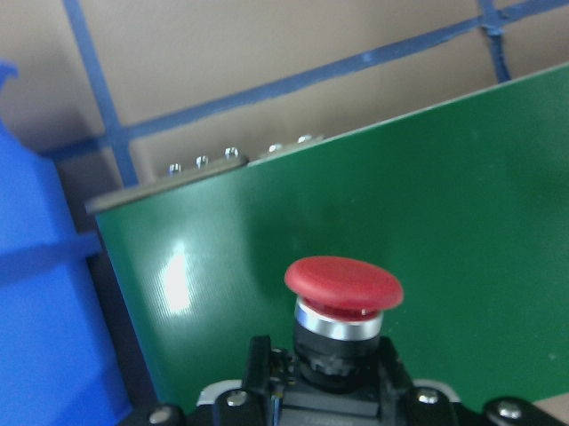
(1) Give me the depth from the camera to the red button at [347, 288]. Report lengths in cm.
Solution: 13.3 cm
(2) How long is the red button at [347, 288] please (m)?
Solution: 0.040 m
